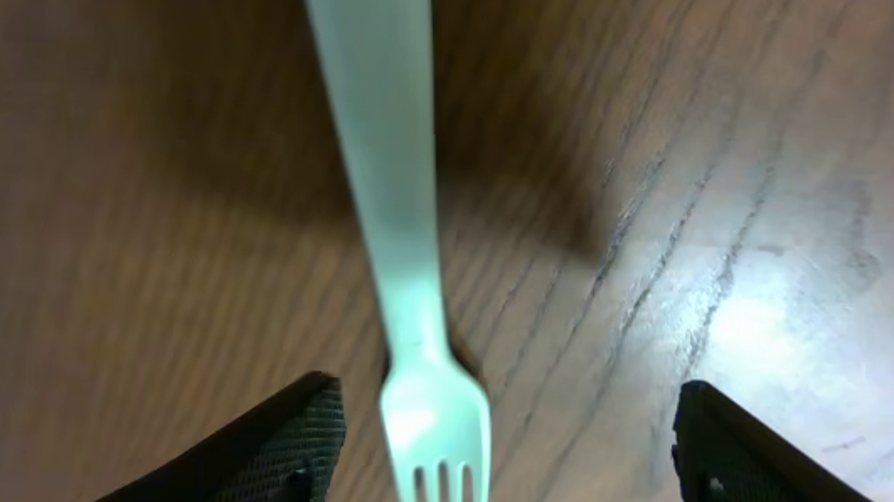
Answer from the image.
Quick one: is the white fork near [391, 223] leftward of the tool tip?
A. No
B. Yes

B.

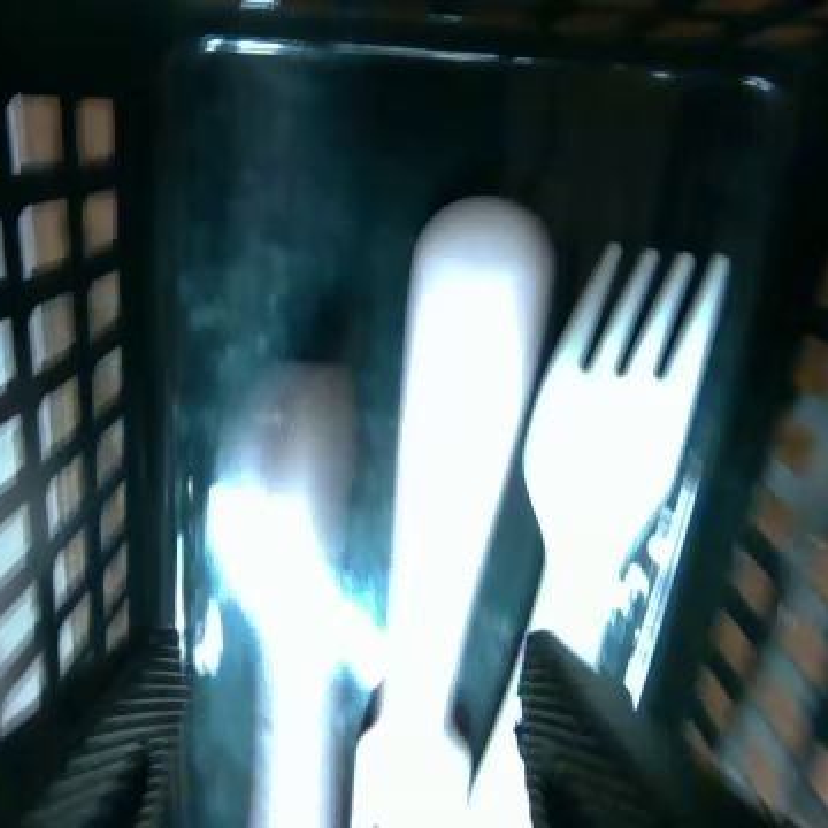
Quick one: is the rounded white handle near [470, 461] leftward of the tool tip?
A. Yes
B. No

B.

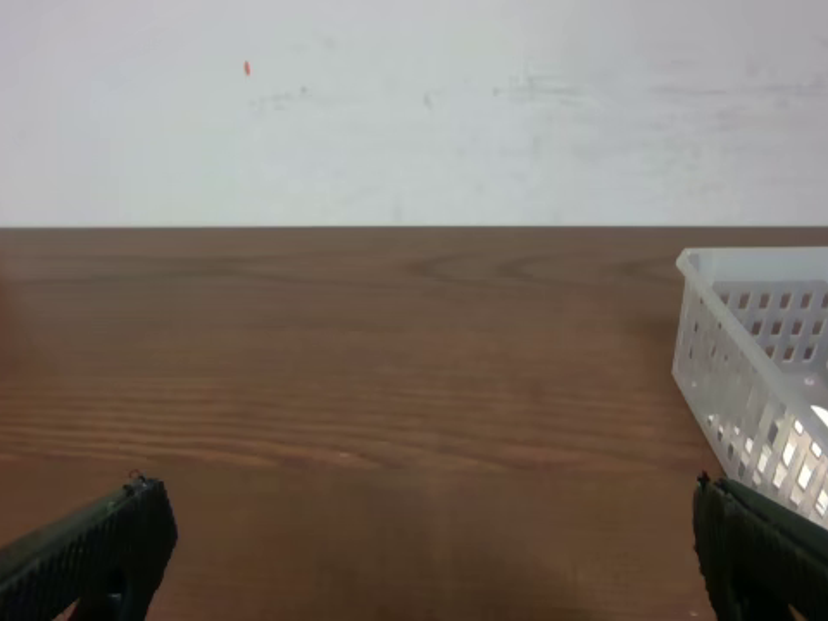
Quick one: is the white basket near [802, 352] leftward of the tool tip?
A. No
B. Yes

A.

